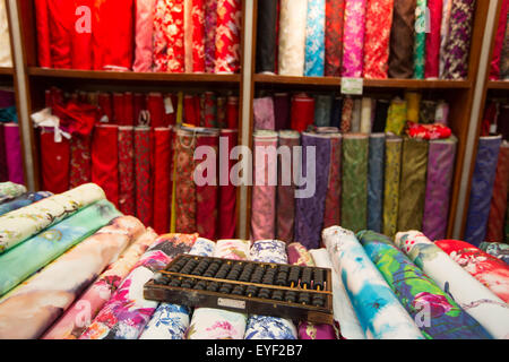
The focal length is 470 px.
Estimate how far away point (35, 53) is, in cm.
311.9
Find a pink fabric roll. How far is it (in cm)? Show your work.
Pixel: (264, 186)
Edges: (262, 239), (266, 131)
Apparent size = √((266 - 262)² + (239 - 131)²) = 108 px
Real size ≈ 71.7 cm
Distance from the camera = focal length · real size / apparent size = 470 · 71.7 / 108 = 312.0 cm
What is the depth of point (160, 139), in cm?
318.4
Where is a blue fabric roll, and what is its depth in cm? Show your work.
Pixel: (482, 189)
Edges: (473, 243), (491, 136)
Apparent size = √((491 - 473)² + (243 - 136)²) = 109 px
Real size ≈ 73.8 cm
Distance from the camera = focal length · real size / apparent size = 470 · 73.8 / 109 = 318.2 cm
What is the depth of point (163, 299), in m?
1.627
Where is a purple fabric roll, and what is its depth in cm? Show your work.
Pixel: (311, 192)
Edges: (307, 248), (317, 135)
Apparent size = √((317 - 307)² + (248 - 135)²) = 113 px
Real size ≈ 75.9 cm
Distance from the camera = focal length · real size / apparent size = 470 · 75.9 / 113 = 315.7 cm
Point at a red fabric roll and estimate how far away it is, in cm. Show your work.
Pixel: (207, 192)
Edges: (206, 238), (208, 135)
Apparent size = √((208 - 206)² + (238 - 135)²) = 103 px
Real size ≈ 70.5 cm
Distance from the camera = focal length · real size / apparent size = 470 · 70.5 / 103 = 321.7 cm
